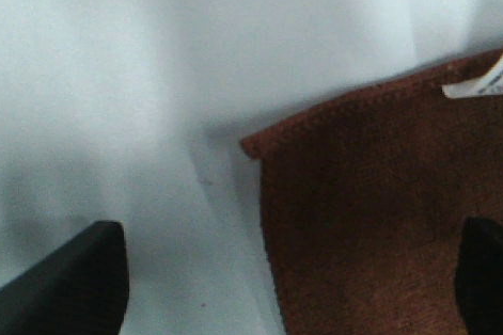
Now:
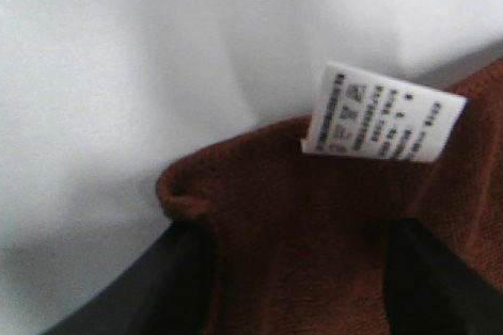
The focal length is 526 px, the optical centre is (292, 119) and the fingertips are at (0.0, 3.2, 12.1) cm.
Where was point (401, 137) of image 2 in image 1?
out of view
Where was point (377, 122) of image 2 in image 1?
out of view
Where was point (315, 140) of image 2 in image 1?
[485, 83]
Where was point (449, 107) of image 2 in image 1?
out of view
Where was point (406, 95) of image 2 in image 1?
out of view
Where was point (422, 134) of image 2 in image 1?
out of view
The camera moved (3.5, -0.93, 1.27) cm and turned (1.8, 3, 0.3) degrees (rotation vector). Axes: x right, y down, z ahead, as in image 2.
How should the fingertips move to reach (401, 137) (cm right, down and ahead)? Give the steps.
Match in image 1: out of view, so can't triangulate
Depth ≈ 11.7 cm
Right of the camera = (x - centre x) * depth / focal length = (401 - 292) * 11.7 / 526 = 2.4 cm
Down from the camera = (y - centre y) * depth / focal length = (137 - 119) * 11.7 / 526 = 0.4 cm
From the fingertips = (right, down, depth) - fingertips = (2.4, 0.4, 11.7) - (0.0, 3.2, 12.1) = (2.4, -2.8, -0.4) cm
Between the fingers? no
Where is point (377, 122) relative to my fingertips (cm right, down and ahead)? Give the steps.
Match in image 1: out of view, so can't triangulate
Depth ≈ 11.3 cm
Right of the camera = (x - centre x) * depth / focal length = (377 - 292) * 11.3 / 526 = 1.8 cm
Down from the camera = (y - centre y) * depth / focal length = (122 - 119) * 11.3 / 526 = 0.1 cm
From the fingertips = (right, down, depth) - fingertips = (1.8, 0.1, 11.3) - (0.0, 3.2, 12.1) = (1.8, -3.1, -0.8) cm
Between the fingers? no
